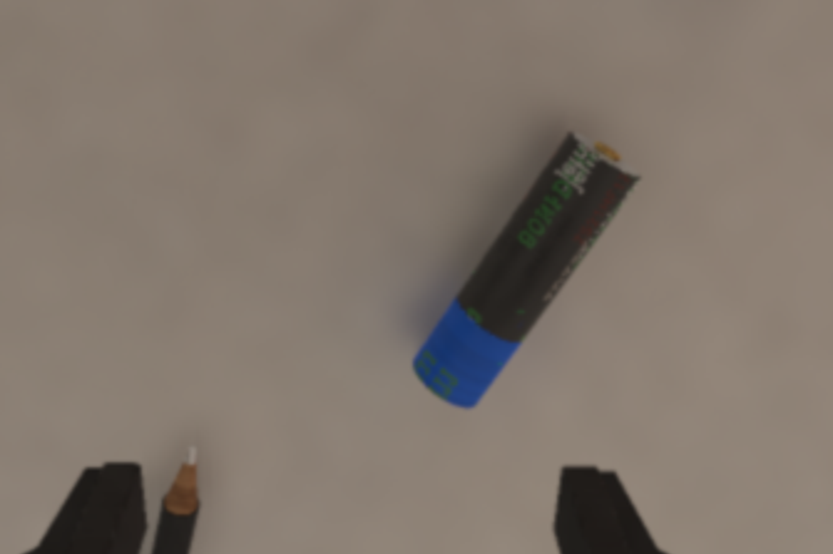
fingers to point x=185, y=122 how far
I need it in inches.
around 3.3 in
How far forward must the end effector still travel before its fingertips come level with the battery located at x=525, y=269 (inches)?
around 1.5 in
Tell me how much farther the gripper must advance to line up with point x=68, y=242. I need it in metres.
around 0.053 m
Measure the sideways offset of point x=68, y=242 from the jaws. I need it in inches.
2.5 in left
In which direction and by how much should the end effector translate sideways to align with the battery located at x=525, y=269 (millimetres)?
37 mm right
